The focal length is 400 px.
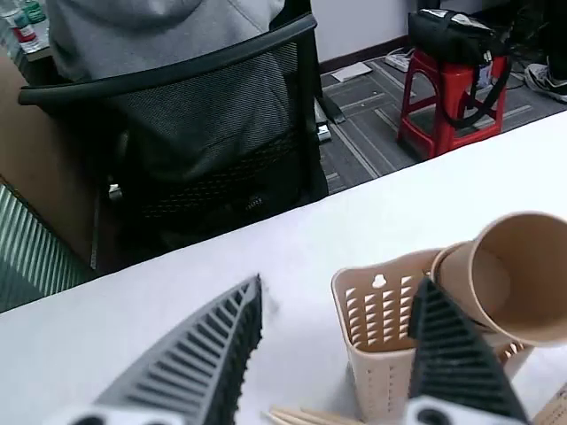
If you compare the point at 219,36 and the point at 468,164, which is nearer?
the point at 468,164

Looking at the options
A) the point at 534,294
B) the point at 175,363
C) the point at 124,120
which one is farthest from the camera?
the point at 124,120

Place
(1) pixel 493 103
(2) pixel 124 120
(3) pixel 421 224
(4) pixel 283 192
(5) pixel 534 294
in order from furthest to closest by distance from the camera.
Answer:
(1) pixel 493 103, (4) pixel 283 192, (2) pixel 124 120, (3) pixel 421 224, (5) pixel 534 294

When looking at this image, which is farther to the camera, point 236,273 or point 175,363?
point 236,273

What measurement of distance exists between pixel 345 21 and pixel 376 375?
6.982ft

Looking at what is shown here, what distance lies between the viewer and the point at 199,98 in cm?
72.8

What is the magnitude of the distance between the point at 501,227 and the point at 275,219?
0.367 m

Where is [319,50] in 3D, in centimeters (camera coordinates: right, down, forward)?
(18.8, -87.1, 214.9)

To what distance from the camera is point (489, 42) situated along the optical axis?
133.2 cm

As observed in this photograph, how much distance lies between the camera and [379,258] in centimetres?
50.4

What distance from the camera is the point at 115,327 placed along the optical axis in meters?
0.515

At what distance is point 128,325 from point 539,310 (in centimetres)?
45.0

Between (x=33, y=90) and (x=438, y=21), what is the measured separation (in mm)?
1284

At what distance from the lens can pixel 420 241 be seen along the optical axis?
50.9cm

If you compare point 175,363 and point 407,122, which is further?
point 407,122

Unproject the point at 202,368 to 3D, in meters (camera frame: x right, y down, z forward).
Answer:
(-0.018, 0.035, 0.090)

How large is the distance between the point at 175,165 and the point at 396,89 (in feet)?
4.970

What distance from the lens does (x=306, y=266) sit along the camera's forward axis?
51.7 centimetres

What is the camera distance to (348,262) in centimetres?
50.9

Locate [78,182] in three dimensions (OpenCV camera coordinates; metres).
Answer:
(-0.672, -0.100, 1.313)

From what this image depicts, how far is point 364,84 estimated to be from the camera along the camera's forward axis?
2.108 m

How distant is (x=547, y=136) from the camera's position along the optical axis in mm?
596

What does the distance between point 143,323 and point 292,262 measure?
0.204 m
